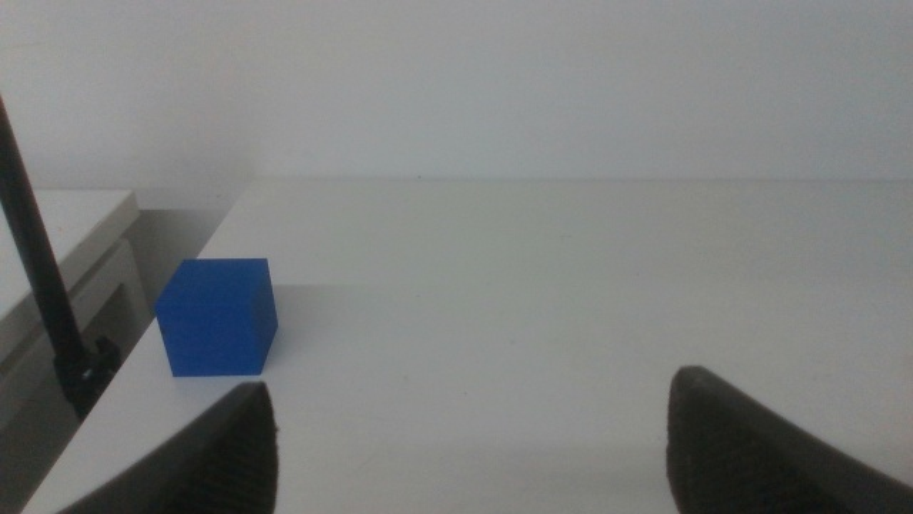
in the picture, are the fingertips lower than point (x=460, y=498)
No.
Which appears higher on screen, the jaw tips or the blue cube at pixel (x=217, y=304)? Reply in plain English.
The blue cube at pixel (x=217, y=304) is higher in the picture.
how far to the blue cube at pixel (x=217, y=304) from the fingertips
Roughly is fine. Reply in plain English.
The gap is 28 centimeters.
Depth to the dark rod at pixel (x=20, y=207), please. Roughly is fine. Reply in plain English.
Looks like 42 centimeters.
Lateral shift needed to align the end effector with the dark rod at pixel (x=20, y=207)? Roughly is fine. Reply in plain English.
29 centimeters to the left or so.
